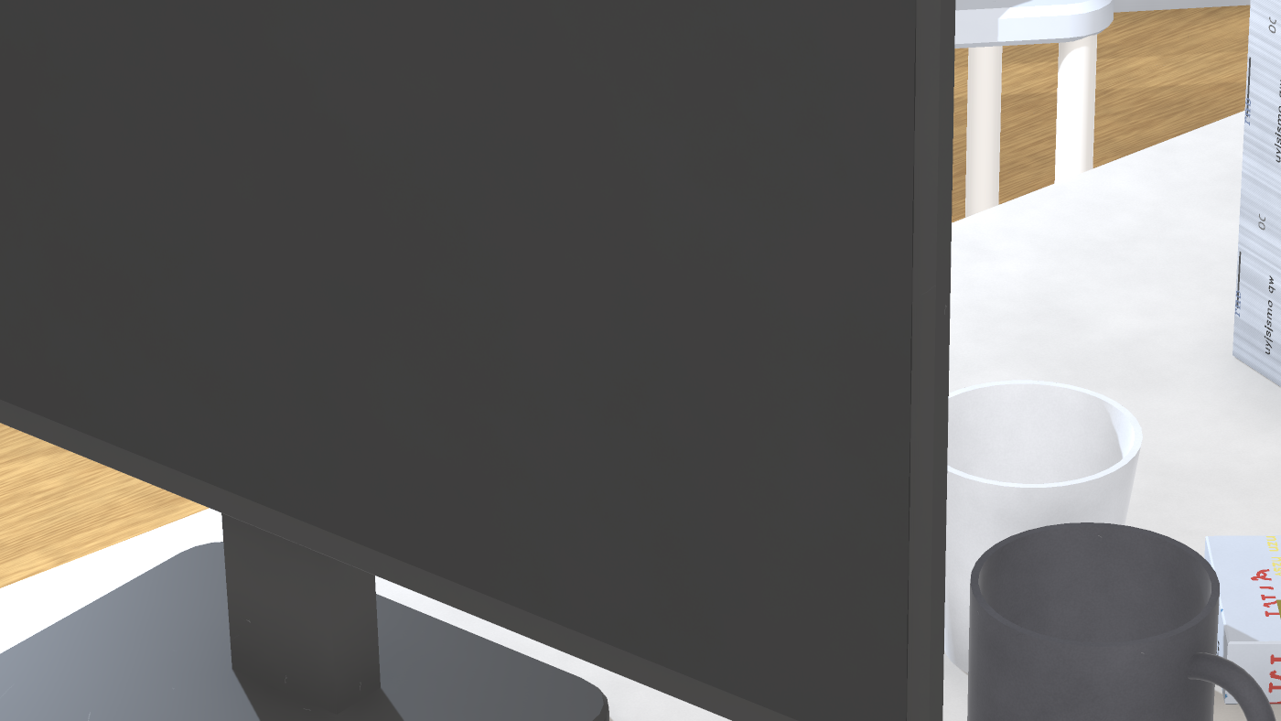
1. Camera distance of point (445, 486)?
1.6 m
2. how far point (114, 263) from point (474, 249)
0.2 m
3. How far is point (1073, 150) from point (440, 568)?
1.7 m
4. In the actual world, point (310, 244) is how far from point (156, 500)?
2.0 m
